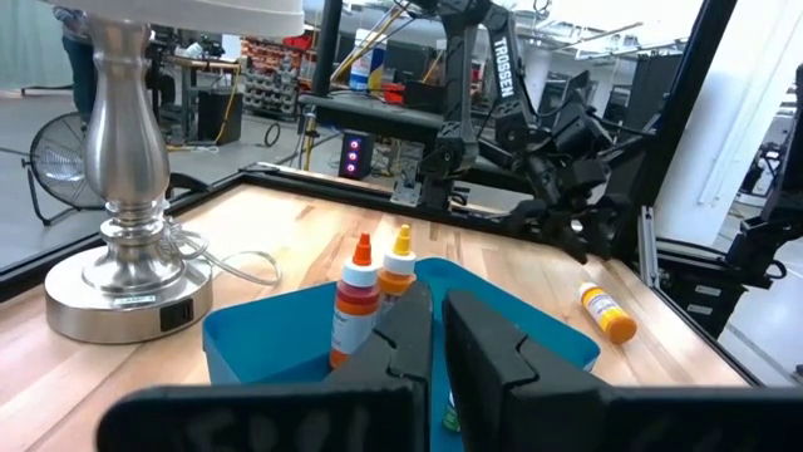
**Question:** Coming at the orange-topped bottle at pixel (358, 290) from the side nearest the gripper: is that from the right or left in the image?
**Answer:** right

**Question:** Which side edge of the image, right or left, would the tray at pixel (266, 334) reach first if pushed sideways along the shortest route out?
**Answer:** left

**Question:** A gripper heading camera-left to come level with the orange-topped bottle at pixel (358, 290) halts here. Which error is this, overshot or stopped short?
**Answer:** stopped short

